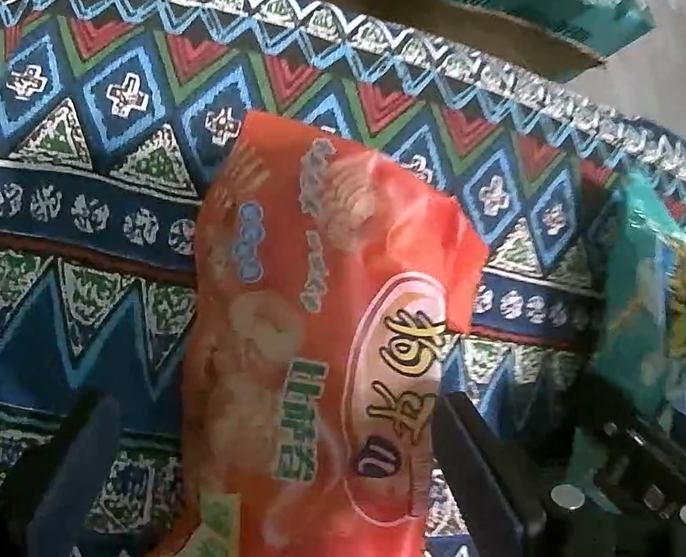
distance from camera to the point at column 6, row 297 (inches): 5
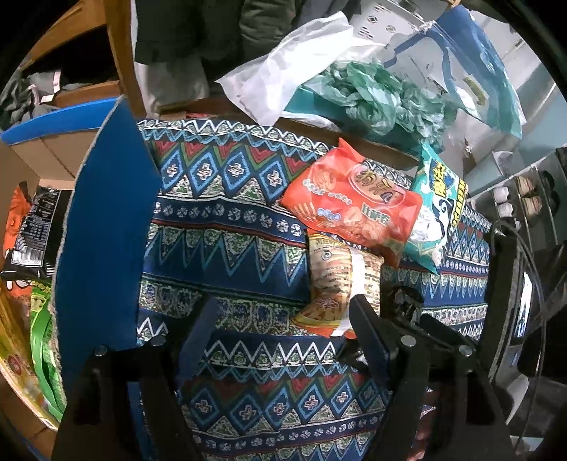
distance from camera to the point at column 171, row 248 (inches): 7
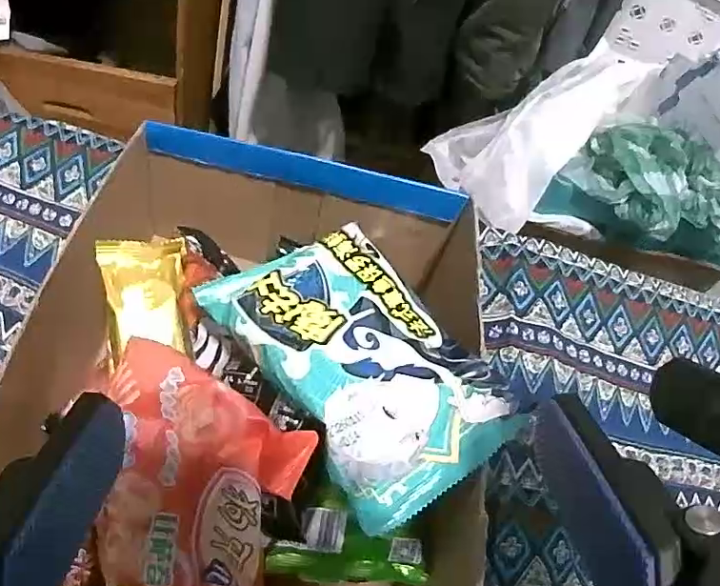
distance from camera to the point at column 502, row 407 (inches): 11
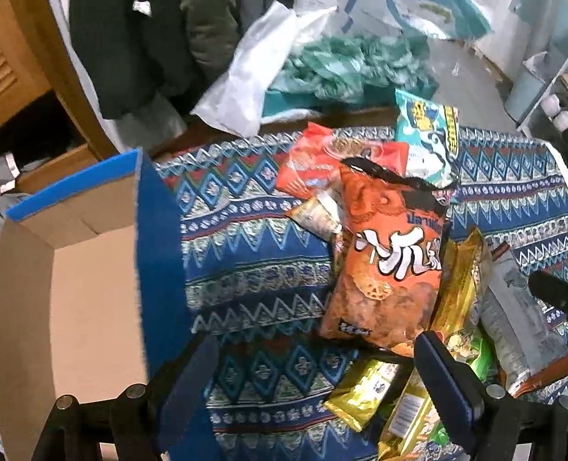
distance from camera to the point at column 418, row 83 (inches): 17
